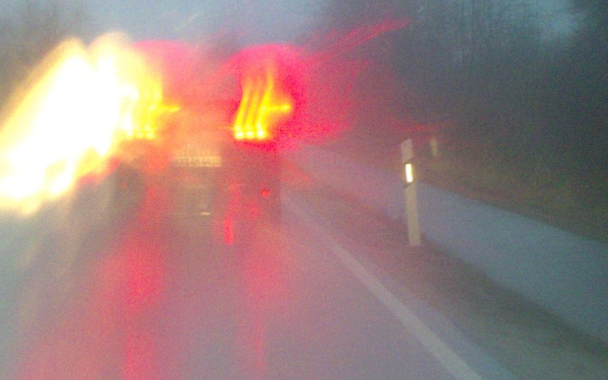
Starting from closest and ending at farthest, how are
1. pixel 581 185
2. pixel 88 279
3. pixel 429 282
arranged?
pixel 429 282 → pixel 88 279 → pixel 581 185

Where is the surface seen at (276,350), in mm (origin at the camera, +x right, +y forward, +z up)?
(-269, 21784, -1537)

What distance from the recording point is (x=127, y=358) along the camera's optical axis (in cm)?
2159

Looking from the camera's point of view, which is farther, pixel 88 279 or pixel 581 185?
pixel 581 185

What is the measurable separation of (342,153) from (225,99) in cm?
125

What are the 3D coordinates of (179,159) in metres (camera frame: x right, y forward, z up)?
(-1.20, 21.61, 0.29)

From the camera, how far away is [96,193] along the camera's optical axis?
849 inches

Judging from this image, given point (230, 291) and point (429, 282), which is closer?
point (429, 282)

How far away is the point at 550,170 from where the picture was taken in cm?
4616

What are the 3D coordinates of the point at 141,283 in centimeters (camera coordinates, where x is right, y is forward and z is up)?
(-157, 2175, -90)

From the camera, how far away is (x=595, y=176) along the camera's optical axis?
140ft

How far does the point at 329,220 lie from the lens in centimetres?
2174

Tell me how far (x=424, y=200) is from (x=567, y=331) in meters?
7.12

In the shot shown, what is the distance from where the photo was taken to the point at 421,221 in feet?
74.5

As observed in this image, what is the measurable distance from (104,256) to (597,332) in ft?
22.9

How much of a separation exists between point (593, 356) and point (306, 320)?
283 inches

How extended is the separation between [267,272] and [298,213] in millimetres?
645

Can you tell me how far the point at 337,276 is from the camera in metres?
21.7

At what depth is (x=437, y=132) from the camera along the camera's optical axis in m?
22.8

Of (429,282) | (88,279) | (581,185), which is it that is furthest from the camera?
(581,185)

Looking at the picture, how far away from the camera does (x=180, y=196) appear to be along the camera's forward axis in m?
21.7

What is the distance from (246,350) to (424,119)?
307cm

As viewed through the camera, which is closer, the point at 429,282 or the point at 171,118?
the point at 429,282
